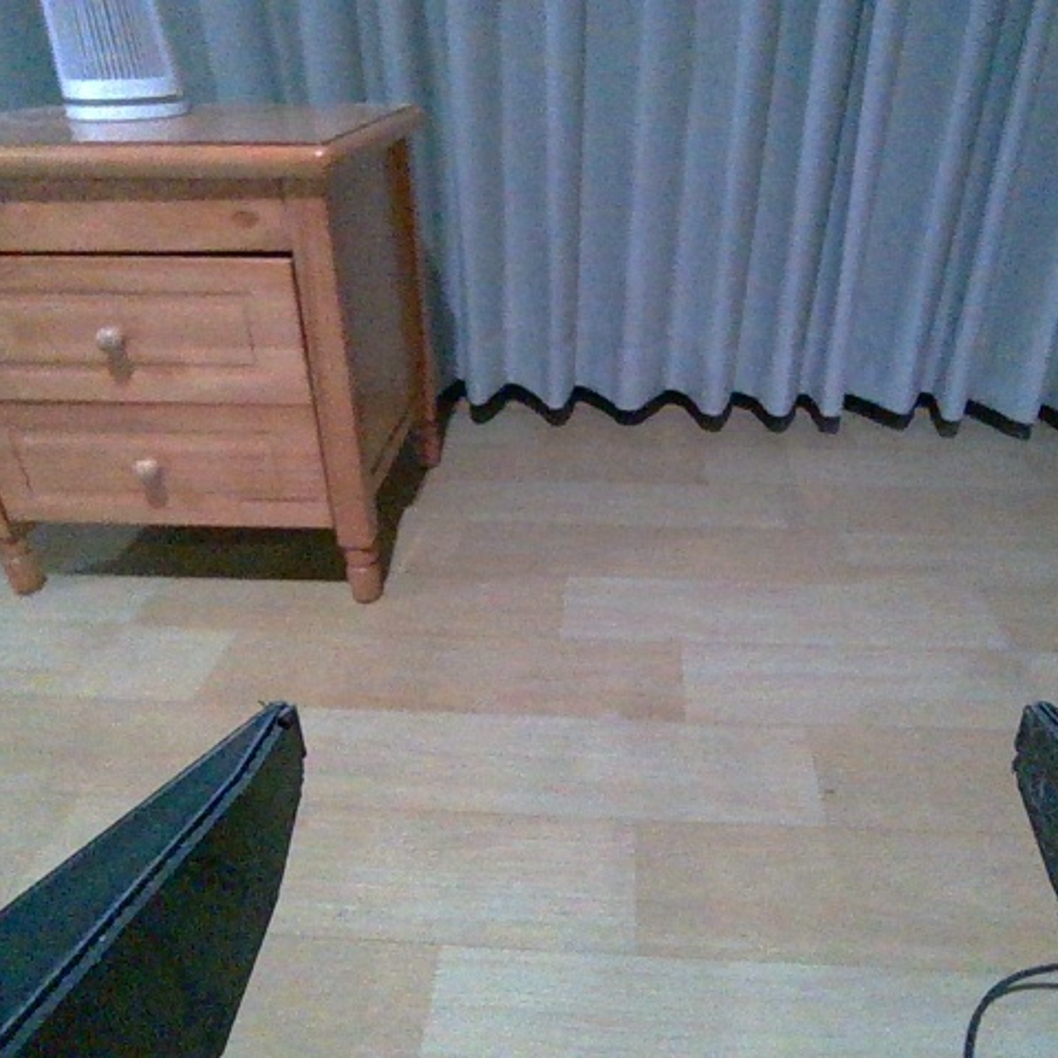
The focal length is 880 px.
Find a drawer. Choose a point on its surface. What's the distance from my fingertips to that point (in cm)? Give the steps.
Where the fingertips would meet: pixel (651, 736), depth: about 10.0 cm
Drawer: pixel (31, 329), depth: about 82.3 cm
Forward = object depth - fingertip depth = 82.3 - 10.0 = 72.3 cm
Right of the fingertips: about -52.9 cm
Down from the fingertips: about -22.1 cm
Total distance = sqrt(forward^2 + right^2 + down^2) = sqrt(72.3^2 + (-52.9)^2 + (-22.1)^2) = 92.3 cm
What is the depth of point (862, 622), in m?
1.024
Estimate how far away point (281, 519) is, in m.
0.924
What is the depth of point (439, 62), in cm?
109.6
